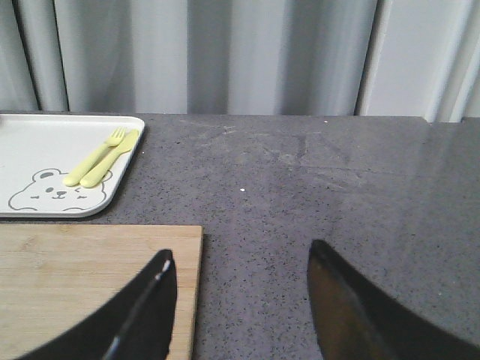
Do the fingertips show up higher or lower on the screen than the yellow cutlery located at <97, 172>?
lower
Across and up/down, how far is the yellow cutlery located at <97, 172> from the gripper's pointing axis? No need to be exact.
0.19m left / 0.11m down
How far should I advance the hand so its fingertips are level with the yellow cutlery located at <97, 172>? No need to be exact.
0.37m
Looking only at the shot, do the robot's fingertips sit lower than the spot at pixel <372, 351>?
no
